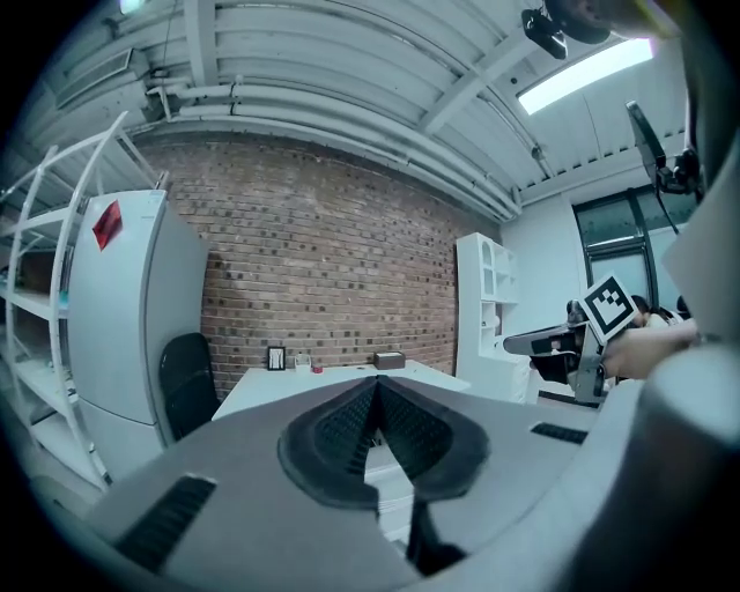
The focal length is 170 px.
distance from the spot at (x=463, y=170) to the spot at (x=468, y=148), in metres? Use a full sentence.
Measured point to point, the spot at (x=463, y=170) and the spot at (x=468, y=148) are 0.419 metres apart.
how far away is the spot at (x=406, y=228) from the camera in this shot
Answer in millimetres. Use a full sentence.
Relative to the camera, the spot at (x=406, y=228) sits at a depth of 1478 millimetres.
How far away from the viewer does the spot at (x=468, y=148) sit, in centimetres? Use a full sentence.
The camera is separated from the spot at (x=468, y=148) by 141.5 centimetres.
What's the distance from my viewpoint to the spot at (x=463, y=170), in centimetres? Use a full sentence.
The spot at (x=463, y=170) is at a depth of 135.9 centimetres.
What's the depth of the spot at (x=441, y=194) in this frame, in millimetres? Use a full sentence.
The camera is separated from the spot at (x=441, y=194) by 1742 millimetres.
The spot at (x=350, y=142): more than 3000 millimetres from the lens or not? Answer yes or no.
No.
